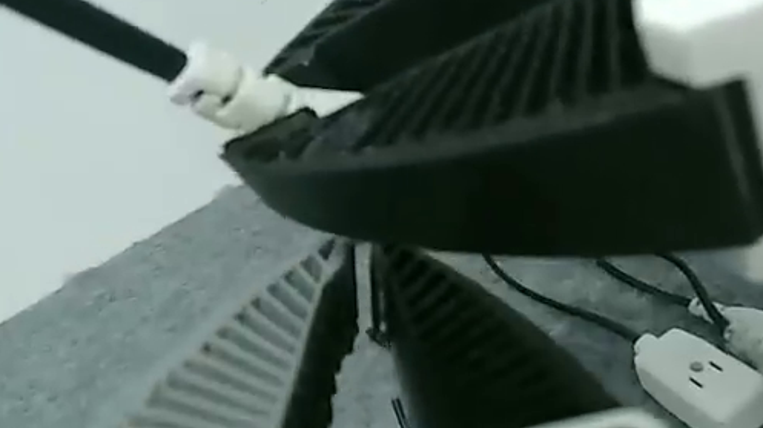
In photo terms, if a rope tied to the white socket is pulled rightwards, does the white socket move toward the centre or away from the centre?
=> away from the centre
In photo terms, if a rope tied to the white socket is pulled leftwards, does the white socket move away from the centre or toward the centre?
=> toward the centre
